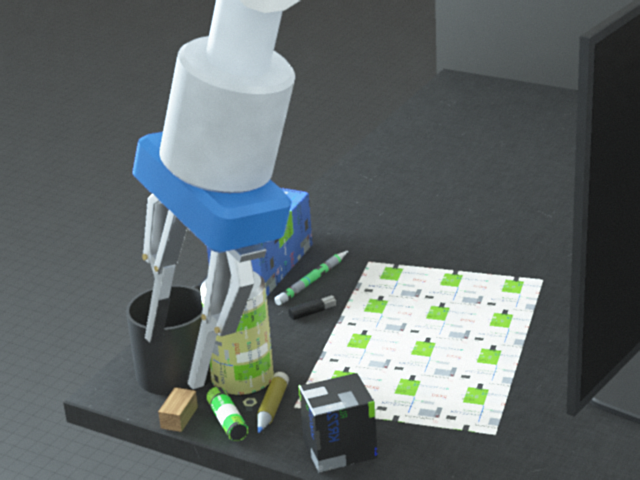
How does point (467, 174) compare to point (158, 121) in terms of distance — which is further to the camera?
point (158, 121)

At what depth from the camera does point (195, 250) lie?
3328 millimetres

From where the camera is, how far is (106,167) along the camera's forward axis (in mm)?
3733

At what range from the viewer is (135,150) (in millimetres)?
3812

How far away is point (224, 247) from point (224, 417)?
0.58 m

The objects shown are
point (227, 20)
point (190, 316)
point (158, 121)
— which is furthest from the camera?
point (158, 121)

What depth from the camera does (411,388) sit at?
58.35 inches

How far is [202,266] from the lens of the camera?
10.703 feet

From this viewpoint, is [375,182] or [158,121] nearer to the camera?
[375,182]

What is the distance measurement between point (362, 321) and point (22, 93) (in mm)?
2803

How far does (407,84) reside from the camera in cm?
408.4

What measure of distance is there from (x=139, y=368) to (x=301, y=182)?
2121 mm

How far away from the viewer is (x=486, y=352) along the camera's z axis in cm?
153.1

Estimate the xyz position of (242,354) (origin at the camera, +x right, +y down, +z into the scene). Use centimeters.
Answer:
(-8.0, 11.8, 145.8)

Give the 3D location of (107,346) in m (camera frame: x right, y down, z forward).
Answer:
(-0.450, 0.225, 2.998)

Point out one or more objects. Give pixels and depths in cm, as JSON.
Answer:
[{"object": "block", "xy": [178, 409], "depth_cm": 143.9}, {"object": "plug", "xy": [311, 307], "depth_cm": 161.0}]

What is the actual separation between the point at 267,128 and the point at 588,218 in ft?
1.21

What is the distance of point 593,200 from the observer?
44.39 inches
